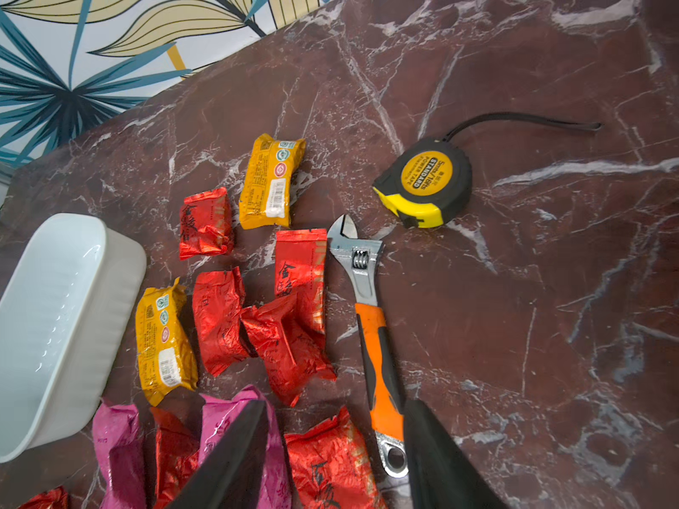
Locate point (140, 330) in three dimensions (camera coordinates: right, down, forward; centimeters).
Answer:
(-21.2, 7.5, 30.0)

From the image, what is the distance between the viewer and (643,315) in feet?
0.65

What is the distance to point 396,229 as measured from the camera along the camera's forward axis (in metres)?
0.27

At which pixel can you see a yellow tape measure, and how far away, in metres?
[424,180], 0.240 metres

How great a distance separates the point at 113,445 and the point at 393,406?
0.25 meters

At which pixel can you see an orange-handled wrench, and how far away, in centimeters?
(368, 309), 25.0 centimeters

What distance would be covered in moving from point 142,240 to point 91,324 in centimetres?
12.3

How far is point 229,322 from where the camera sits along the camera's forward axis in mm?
274

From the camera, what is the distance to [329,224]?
0.30 meters

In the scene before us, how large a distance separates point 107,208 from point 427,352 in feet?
1.65

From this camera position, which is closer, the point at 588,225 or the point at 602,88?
the point at 588,225

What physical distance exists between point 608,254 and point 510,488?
0.17 metres

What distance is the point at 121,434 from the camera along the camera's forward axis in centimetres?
26.0

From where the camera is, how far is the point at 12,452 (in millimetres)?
270

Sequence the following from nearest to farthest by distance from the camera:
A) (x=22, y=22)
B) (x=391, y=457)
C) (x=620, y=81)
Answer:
1. (x=391, y=457)
2. (x=620, y=81)
3. (x=22, y=22)

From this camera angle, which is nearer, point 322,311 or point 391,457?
point 391,457

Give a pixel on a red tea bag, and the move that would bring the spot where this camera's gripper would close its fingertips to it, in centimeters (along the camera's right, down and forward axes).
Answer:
[329, 458], offset (-0.6, 9.3, 12.0)

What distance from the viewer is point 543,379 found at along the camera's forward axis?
207 mm

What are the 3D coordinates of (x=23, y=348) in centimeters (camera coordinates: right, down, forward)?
(-41.5, 11.5, 36.5)

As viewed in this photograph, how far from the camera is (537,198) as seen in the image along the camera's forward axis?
241 millimetres
